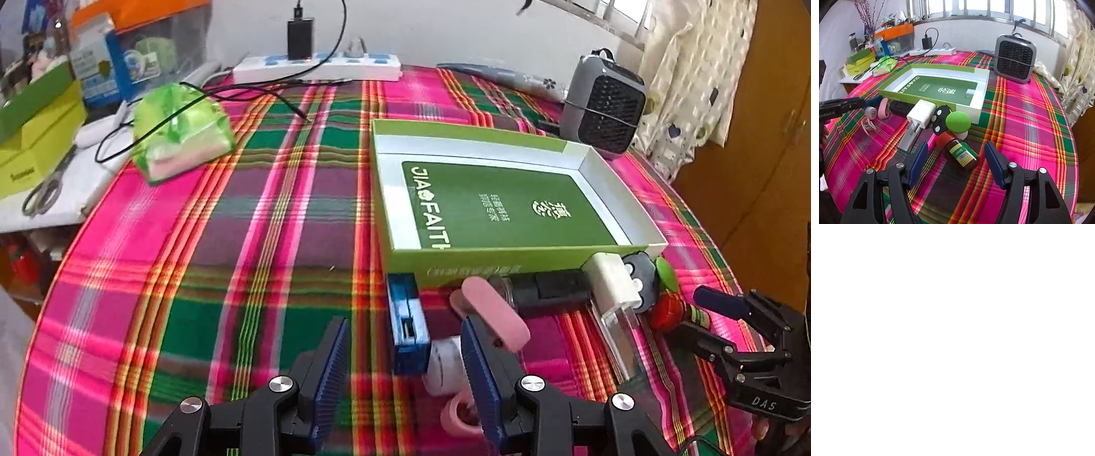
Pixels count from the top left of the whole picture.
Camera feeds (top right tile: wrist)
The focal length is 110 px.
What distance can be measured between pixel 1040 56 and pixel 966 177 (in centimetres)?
74.5

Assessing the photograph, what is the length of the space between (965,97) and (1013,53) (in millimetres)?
179

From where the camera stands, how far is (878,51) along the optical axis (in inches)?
21.13

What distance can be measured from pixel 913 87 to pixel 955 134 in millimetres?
191

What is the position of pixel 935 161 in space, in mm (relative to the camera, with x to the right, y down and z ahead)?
(-29, 66, 135)

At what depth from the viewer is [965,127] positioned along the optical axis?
139 mm

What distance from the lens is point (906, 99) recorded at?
0.189 m

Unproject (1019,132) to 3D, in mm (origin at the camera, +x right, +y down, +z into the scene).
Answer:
(105, 34, 163)

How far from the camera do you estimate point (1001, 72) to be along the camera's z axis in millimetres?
281

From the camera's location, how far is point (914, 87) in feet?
0.858

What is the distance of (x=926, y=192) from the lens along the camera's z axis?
10.3 cm

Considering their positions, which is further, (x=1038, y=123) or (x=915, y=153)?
(x=1038, y=123)

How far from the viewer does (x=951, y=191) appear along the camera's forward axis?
0.106 m

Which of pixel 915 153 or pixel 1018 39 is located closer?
pixel 915 153

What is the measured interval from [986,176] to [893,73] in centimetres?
44.2

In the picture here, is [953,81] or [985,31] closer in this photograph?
[953,81]

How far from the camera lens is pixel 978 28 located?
0.507 meters
